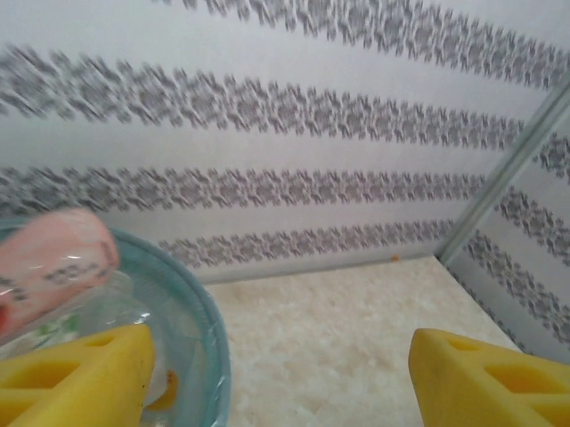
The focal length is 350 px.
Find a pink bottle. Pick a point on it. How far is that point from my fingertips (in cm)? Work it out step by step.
Where the fingertips would meet: pixel (282, 344), depth ≈ 9.4 cm
Pink bottle: pixel (64, 253), depth ≈ 23.9 cm
Ahead = object depth - fingertip depth = 23.9 - 9.4 = 14.5 cm
Right of the fingertips ≈ -14.9 cm
Down from the fingertips ≈ -0.8 cm
Total distance = √(ahead² + right² + down²) = √(14.5² + (-14.9)² + (-0.8)²) = 20.8 cm
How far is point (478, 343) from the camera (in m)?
0.08
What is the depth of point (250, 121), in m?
0.48
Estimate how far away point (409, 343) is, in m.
0.66
